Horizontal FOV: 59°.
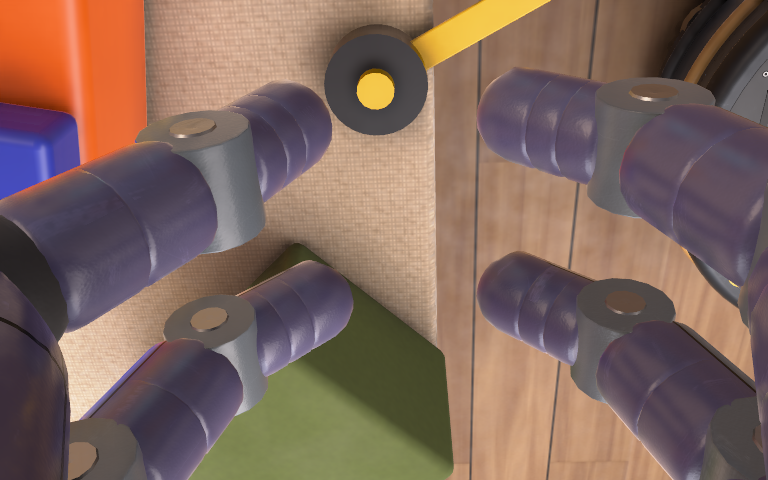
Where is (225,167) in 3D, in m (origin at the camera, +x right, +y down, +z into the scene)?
(-0.026, -0.012, 0.112)

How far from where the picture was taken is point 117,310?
0.47 m

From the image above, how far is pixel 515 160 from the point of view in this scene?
0.444 feet

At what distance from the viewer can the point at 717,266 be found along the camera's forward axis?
0.319ft

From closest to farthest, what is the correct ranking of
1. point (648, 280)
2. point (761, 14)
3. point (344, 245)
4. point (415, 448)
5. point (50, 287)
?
point (50, 287), point (415, 448), point (344, 245), point (761, 14), point (648, 280)

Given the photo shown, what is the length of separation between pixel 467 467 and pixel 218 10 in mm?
1405

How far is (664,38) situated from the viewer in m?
1.08

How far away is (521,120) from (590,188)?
0.02 metres

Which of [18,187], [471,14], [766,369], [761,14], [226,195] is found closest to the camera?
[766,369]

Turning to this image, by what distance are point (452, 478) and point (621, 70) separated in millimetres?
998

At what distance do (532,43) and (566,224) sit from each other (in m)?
0.34

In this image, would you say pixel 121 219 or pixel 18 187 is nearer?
pixel 121 219

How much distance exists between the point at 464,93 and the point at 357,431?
2.769 feet

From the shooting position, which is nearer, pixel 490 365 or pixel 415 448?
pixel 415 448

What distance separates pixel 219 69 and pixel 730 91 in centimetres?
71.2

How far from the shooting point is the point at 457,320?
136.6 cm

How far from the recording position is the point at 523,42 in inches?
42.71

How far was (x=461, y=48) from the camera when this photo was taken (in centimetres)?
36.6

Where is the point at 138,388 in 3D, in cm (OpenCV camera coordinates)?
(-4.5, 2.7, 12.5)

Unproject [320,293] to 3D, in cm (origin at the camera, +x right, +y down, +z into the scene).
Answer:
(-1.4, 1.2, 15.4)

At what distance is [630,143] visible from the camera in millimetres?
111

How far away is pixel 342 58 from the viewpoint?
0.36 meters

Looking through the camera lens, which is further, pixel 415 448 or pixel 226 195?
pixel 415 448
